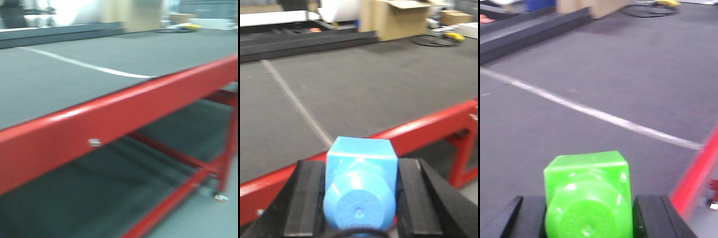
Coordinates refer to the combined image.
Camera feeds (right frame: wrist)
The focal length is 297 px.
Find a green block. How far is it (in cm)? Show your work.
Position in the image: (587, 180)
Edge pixels: (544, 222), (633, 218)
Size in the image = √((633 − 544)² + (222 − 218)²) = 89 px
Real size ≈ 3.0 cm
Depth = focal length × real size ÷ size in the image = 297 × 3.0 ÷ 89 = 10.0 cm
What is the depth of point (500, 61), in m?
1.19
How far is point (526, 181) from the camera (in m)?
0.63
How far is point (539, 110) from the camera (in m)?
0.86
